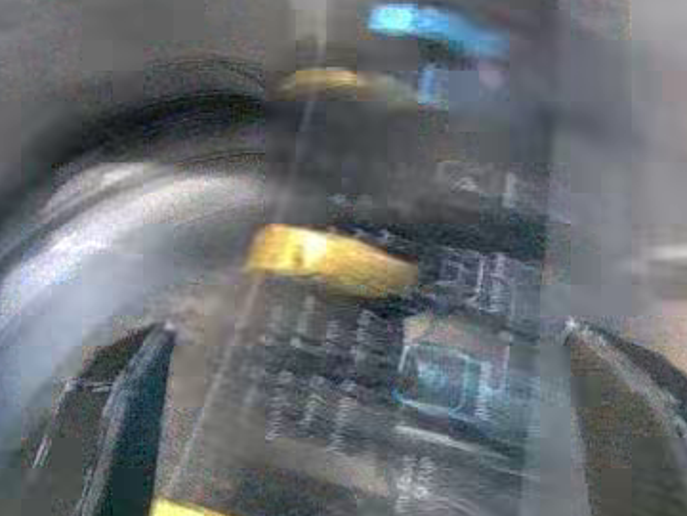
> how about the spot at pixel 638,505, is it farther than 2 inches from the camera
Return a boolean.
True
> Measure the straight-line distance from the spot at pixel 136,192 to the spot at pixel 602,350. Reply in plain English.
Roughly 17.6 inches in a straight line.
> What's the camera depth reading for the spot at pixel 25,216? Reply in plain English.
The depth is 19.3 inches.
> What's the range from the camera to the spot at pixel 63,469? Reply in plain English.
Maybe 3.0 inches.
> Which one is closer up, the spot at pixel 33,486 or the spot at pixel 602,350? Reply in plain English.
That's the spot at pixel 33,486.
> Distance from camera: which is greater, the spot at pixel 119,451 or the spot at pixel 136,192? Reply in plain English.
It would be the spot at pixel 136,192.
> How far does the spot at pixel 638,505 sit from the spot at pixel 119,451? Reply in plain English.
It's about 2.2 inches.
